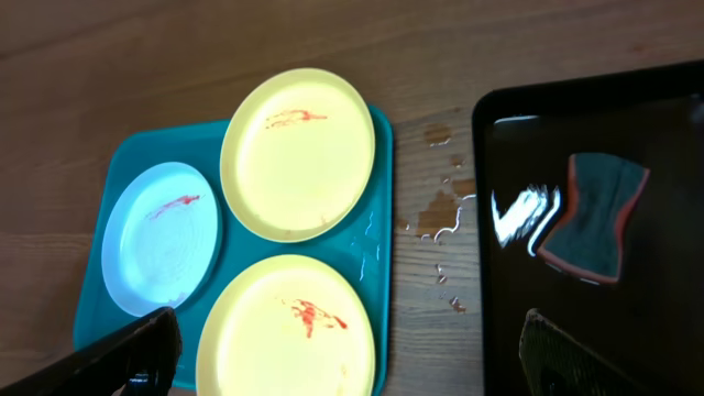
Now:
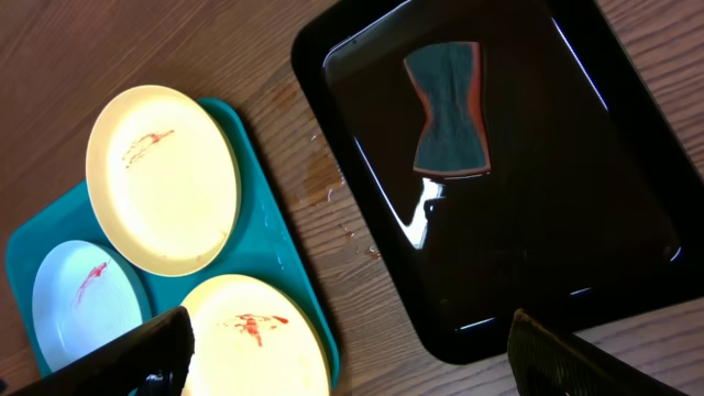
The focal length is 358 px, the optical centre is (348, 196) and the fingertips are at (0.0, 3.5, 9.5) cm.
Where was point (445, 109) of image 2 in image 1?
[600, 212]
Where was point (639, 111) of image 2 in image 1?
out of view
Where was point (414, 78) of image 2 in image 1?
[575, 174]
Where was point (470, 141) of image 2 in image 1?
[609, 249]
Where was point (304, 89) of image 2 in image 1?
[473, 138]
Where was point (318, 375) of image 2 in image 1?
[354, 391]
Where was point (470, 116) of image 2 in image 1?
[615, 228]
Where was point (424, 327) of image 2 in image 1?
out of view
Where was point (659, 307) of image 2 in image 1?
out of view
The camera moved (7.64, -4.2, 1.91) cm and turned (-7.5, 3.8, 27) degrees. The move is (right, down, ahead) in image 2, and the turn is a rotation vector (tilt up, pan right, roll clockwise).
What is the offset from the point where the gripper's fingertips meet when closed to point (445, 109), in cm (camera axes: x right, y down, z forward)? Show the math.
In image 1: (600, 212)
Lens distortion: small
Corrected for the turn = (600, 212) rotated by (7.5, -3.8, -27) degrees = (542, 58)
Shift in x = 542 - 445 = 97 px
Pixels from centre = 542 - 348 = 194 px
Depth = (focal length * move right - pixels from centre * move ahead) / shift = (358 * 7.64 - 194 * 1.91) / 97 = (2735.12 - 370.54) / 97 = 2364.58 / 97 = 24.4 cm
Right of the camera = (x - centre x) * depth / focal length = (445 - 348) * 24.4 / 358 = 6.6 cm
Down from the camera = (y - centre y) * depth / focal length = (109 - 196) * 24.4 / 358 = -5.9 cm
From the fingertips = (right, down, depth) - fingertips = (6.6, -5.9, 24.4) - (0.0, 3.5, 9.5) = (6.6, -9.4, 14.9) cm
Between the fingers? no
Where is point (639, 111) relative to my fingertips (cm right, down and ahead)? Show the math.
In image 1: out of view, so can't triangulate
Depth by eye: about 21.2 cm
Right of the camera: about 17.5 cm
Down from the camera: about -5.1 cm
From the fingertips = (right, down, depth) - fingertips = (17.5, -5.1, 21.2) - (0.0, 3.5, 9.5) = (17.5, -8.6, 11.7) cm
Between the fingers? no
